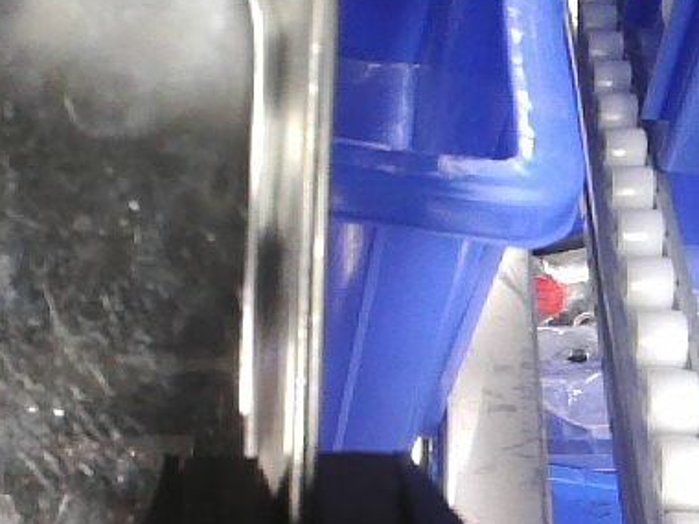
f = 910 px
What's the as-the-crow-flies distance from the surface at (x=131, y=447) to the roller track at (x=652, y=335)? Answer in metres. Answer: 0.32 m
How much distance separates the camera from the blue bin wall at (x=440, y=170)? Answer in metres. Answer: 0.23 m
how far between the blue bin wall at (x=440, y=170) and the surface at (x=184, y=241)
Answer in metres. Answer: 0.09 m
